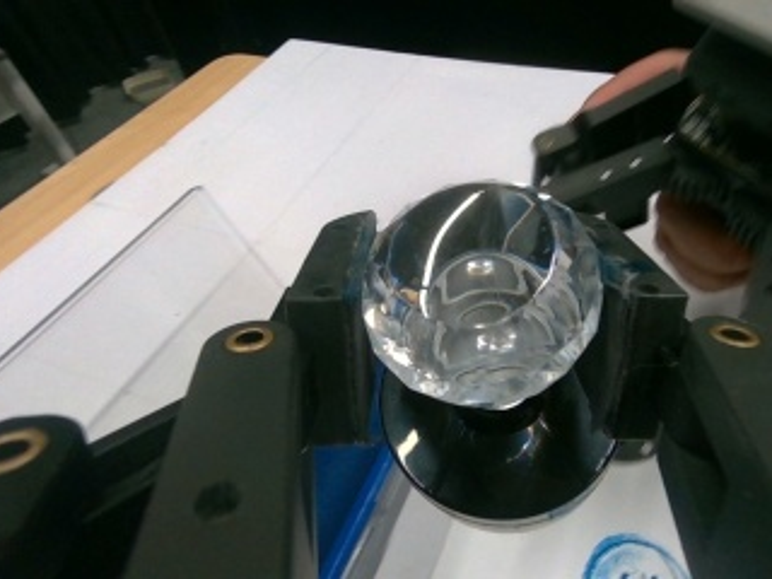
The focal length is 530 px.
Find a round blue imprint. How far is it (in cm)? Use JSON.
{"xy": [618, 551], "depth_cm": 20.6}
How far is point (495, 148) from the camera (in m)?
0.400
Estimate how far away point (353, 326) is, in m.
0.081
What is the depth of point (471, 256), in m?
0.085
